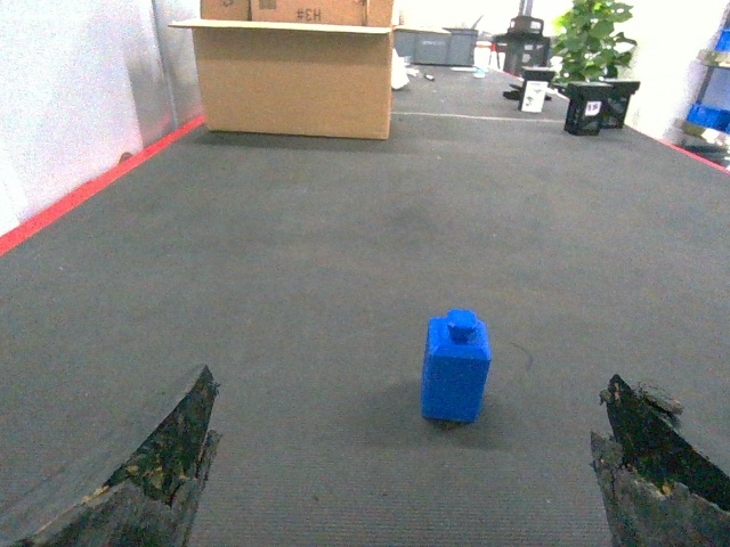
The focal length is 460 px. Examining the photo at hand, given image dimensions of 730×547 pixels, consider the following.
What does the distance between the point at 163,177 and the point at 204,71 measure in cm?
35.9

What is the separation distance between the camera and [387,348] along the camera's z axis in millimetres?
445

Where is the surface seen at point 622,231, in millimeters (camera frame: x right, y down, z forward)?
(386, -84, 719)

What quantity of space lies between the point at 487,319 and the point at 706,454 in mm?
425

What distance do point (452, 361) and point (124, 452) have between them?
0.931 ft

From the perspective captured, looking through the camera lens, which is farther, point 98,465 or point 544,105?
point 544,105

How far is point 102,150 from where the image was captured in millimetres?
864

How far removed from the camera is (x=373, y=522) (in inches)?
11.81

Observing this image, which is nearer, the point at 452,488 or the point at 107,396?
the point at 452,488

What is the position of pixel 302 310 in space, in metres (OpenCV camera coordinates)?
(-0.078, 0.027, 0.496)

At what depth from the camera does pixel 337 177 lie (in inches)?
34.84

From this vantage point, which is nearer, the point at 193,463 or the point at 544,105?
the point at 193,463

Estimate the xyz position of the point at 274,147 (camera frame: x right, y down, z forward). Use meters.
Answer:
(-0.228, -0.313, 1.042)

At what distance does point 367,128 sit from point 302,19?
27.4 cm

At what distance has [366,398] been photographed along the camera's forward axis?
38.9cm

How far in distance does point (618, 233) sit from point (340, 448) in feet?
1.915

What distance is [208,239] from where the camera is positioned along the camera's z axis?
0.638 metres

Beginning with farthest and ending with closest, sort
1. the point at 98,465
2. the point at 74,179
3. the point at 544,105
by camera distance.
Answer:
the point at 544,105
the point at 74,179
the point at 98,465

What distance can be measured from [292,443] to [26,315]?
33.4cm

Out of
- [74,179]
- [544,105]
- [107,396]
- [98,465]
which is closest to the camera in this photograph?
[98,465]

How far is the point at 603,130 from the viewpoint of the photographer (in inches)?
53.77

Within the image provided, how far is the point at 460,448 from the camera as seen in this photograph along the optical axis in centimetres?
34.9

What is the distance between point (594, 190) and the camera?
34.74 inches
